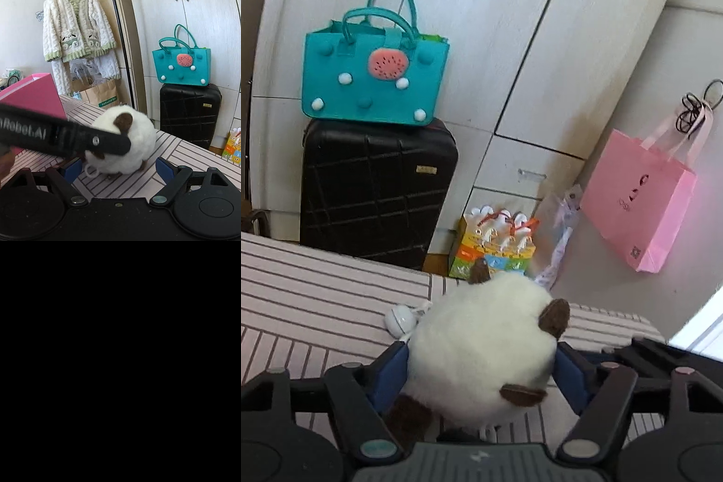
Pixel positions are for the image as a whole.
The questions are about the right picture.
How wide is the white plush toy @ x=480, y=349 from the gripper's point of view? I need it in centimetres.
6.6 cm.

